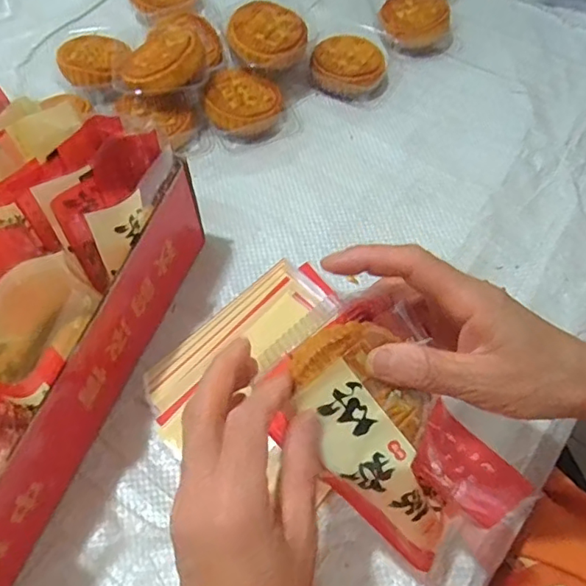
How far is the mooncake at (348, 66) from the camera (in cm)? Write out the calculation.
Edges: (309, 66), (386, 66)
Physical span ≈ 7.9 cm
Apparent span = 386 - 309 = 77 px
Focal length ≈ 550 px
Distance from the camera = focal length · physical span / apparent span = 550 · 7.9 / 77 = 56.4 cm
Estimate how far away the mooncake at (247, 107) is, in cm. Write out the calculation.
Edges: (203, 103), (283, 103)
Physical span ≈ 7.8 cm
Apparent span = 283 - 203 = 80 px
Distance from the camera = focal length · physical span / apparent span = 550 · 7.8 / 80 = 53.6 cm
